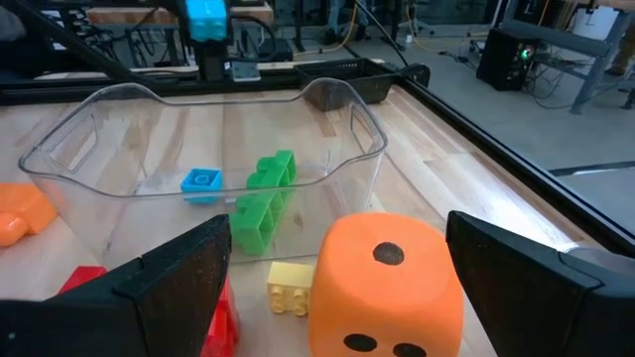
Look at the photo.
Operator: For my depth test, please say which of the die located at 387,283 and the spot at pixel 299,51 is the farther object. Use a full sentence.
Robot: Of the die located at 387,283 and the spot at pixel 299,51, the more distant from the viewpoint is the spot at pixel 299,51.
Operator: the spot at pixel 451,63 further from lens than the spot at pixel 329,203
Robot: Yes.
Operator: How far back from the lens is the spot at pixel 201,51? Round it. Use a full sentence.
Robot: The spot at pixel 201,51 is at a depth of 2 ft.
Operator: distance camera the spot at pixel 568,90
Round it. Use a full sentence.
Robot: The photo places the spot at pixel 568,90 at a depth of 10 ft.
